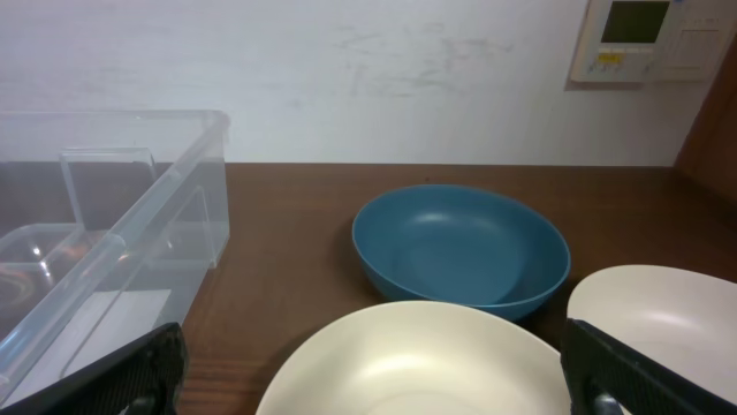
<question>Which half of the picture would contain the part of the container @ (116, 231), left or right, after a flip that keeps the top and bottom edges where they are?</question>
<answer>right</answer>
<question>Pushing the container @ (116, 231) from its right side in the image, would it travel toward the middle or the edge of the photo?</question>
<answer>the edge</answer>
